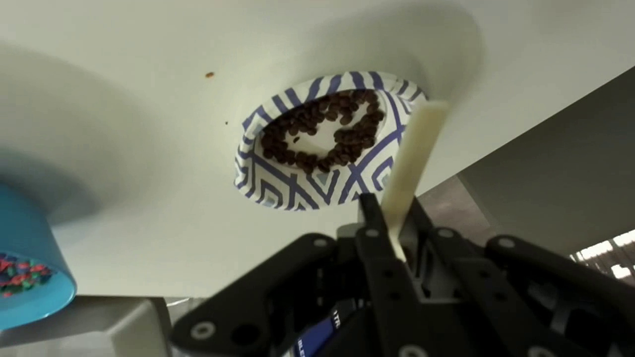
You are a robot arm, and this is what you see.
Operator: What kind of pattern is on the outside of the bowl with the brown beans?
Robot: geometric
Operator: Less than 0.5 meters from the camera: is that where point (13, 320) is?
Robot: yes
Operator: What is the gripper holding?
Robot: a pale, flat stick-like utensil
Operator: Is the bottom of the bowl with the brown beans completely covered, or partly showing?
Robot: partly showing
